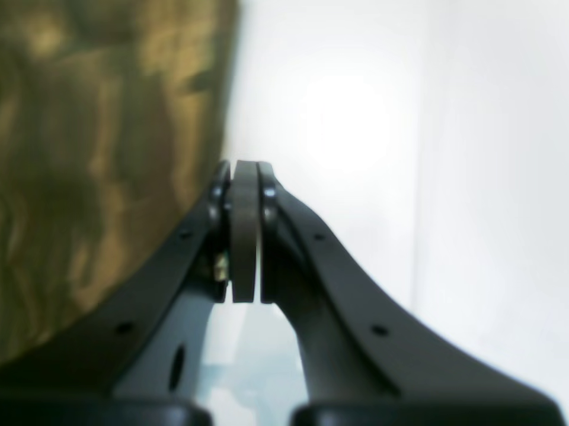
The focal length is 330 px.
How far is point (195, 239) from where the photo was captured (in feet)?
0.26

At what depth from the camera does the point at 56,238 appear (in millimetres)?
200

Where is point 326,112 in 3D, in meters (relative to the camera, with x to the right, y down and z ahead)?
(0.022, -0.054, 0.177)

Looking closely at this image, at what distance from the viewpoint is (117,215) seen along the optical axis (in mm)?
188

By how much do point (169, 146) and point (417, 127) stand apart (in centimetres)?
13.2

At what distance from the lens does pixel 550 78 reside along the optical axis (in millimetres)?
164

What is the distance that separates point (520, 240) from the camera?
0.545 ft

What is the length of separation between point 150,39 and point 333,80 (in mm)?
113

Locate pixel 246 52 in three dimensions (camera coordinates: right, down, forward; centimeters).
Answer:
(-2.2, -9.1, 18.2)

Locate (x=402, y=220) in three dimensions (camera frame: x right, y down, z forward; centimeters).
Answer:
(5.9, 0.4, 17.3)

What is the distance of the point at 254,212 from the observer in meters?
0.09

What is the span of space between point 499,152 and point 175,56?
0.18 meters

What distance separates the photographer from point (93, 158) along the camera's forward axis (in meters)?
0.19

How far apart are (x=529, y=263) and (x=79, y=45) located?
10.95 inches

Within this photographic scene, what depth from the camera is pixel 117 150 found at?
0.18 metres

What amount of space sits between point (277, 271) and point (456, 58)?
0.483 ft

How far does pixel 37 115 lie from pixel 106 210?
0.08m

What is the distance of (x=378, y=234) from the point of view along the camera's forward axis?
0.17 metres
